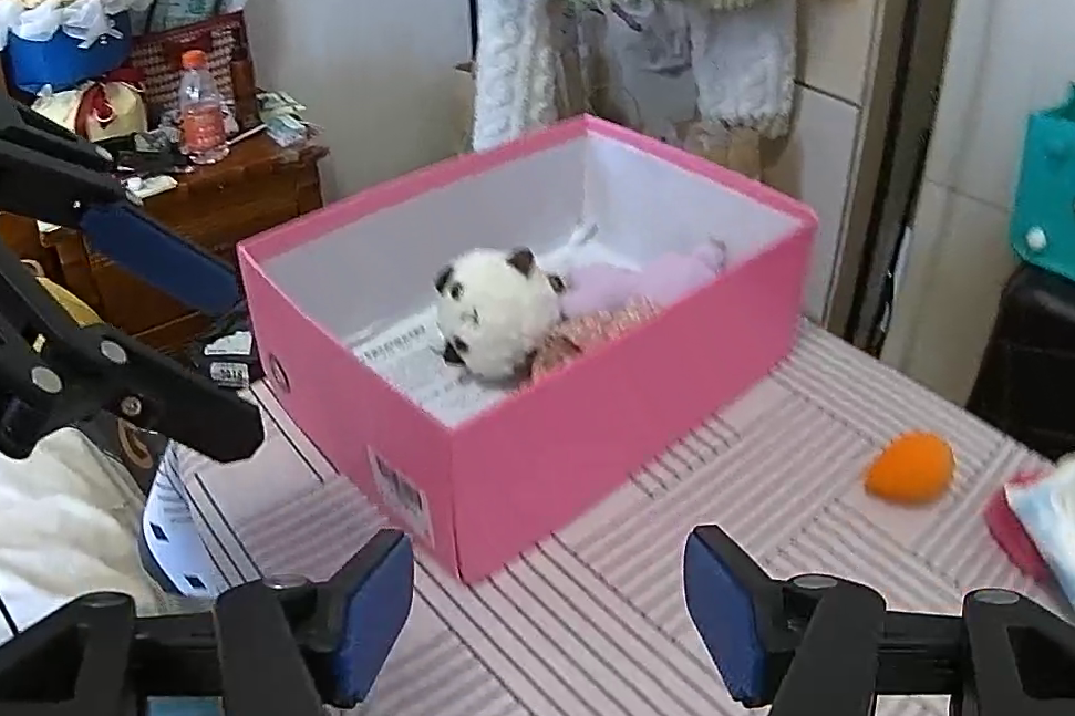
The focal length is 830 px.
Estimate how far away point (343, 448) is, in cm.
43.5
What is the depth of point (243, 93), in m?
1.207
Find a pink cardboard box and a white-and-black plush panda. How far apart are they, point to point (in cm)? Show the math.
Pink cardboard box: pixel (472, 466), depth ≈ 35.0 cm
White-and-black plush panda: pixel (496, 301), depth ≈ 47.9 cm
Offset across the image ≈ 8.0 cm
Depth offset = 47.9 − 35.0 = 12.9 cm
Total distance = √(offset across the image² + depth offset²) = √(8.0² + 12.9²) = 15.2 cm
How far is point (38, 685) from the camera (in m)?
0.071
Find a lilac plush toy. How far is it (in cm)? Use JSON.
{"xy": [588, 287], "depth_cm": 53.3}
